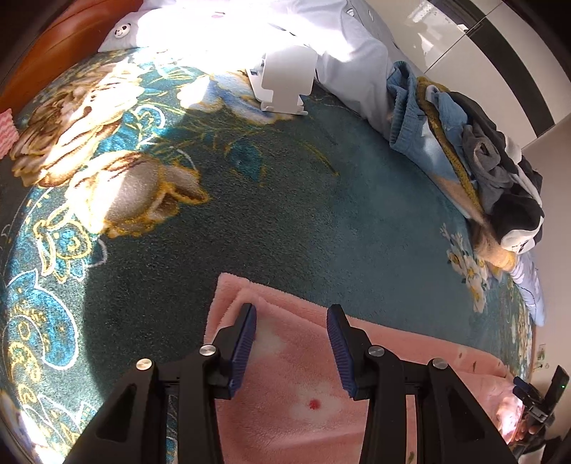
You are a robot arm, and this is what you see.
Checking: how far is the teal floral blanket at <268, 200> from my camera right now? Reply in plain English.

Close to 18.1 cm.

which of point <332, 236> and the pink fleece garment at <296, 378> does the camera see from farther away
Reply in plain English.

It's point <332, 236>.

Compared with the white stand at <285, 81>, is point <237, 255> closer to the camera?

Yes

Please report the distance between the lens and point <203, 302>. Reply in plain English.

That's 13.6 cm.

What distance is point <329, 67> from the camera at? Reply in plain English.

Looks like 21.8 cm.

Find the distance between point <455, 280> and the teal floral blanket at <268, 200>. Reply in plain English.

Just about 29.9 cm.

